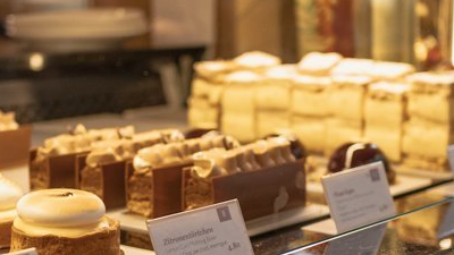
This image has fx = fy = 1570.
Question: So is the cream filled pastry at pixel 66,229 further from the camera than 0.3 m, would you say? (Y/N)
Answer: Y

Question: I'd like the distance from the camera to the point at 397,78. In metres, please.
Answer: around 1.217 m

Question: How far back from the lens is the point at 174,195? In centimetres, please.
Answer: around 94.7 cm

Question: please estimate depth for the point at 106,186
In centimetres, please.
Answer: around 97.0 cm

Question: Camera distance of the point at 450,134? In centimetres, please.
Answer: around 115.2 cm

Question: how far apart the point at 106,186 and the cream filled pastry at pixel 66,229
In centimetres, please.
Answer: around 15.2 cm

